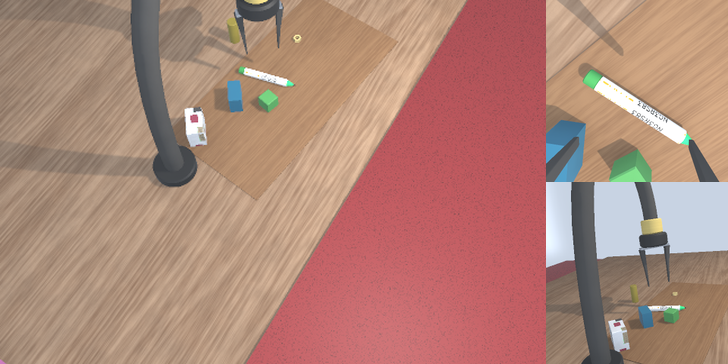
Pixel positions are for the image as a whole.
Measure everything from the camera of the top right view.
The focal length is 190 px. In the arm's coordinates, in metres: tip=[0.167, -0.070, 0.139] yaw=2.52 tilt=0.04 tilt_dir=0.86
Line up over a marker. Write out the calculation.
Marker: pixel (636, 107)
Going straight down, the gripper lands at: (641, 96)
Error right in the picture: about -0.005 m
Error up in the picture: about -0.006 m
Picture right, in the arm's axes = (cos(yaw), sin(yaw)) = (cos(2.52), sin(2.52)) = (-0.813, 0.582)
Picture up, in the arm's axes = (-sin(yaw), cos(yaw)) = (-0.582, -0.813)
Move = error right * picture right + error up * picture up = -0.005 * (-0.813, 0.582) + (-0.006) * (-0.582, -0.813) = (0.008, 0.002) m
Target = tip + move = (0.167, -0.070) + (0.008, 0.002) = (0.175, -0.068) m
Distance to move = sqrt(0.008^2 + 0.002^2) = 0.008 m
Already lined up (within 0.02 m)? 0.008 < 0.02, so yes
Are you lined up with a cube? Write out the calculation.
Cube: pixel (631, 169)
Going straight down, the gripper lands at: (641, 96)
Error right in the picture: about -0.008 m
Error up in the picture: about -0.062 m
Picture right, in the arm's axes = (cos(yaw), sin(yaw)) = (cos(2.52), sin(2.52)) = (-0.813, 0.582)
Picture up, in the arm's axes = (-sin(yaw), cos(yaw)) = (-0.582, -0.813)
Move = error right * picture right + error up * picture up = -0.008 * (-0.813, 0.582) + (-0.062) * (-0.582, -0.813) = (0.043, 0.046) m
Target = tip + move = (0.167, -0.070) + (0.043, 0.046) = (0.210, -0.024) m
Distance to move = sqrt(0.043^2 + 0.046^2) = 0.063 m
Lined up (within 0.02 m)? 0.063 >= 0.02, so no
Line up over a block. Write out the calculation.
Block: pixel (557, 143)
Going straight down, the gripper lands at: (641, 96)
Error right in the picture: about -0.072 m
Error up in the picture: about -0.030 m
Picture right, in the arm's axes = (cos(yaw), sin(yaw)) = (cos(2.52), sin(2.52)) = (-0.813, 0.582)
Picture up, in the arm's axes = (-sin(yaw), cos(yaw)) = (-0.582, -0.813)
Move = error right * picture right + error up * picture up = -0.072 * (-0.813, 0.582) + (-0.030) * (-0.582, -0.813) = (0.076, -0.018) m
Target = tip + move = (0.167, -0.070) + (0.076, -0.018) = (0.243, -0.088) m
Distance to move = sqrt(0.076^2 + (-0.018)^2) = 0.078 m
Already lined up (within 0.02 m)? 0.078 >= 0.02, so no
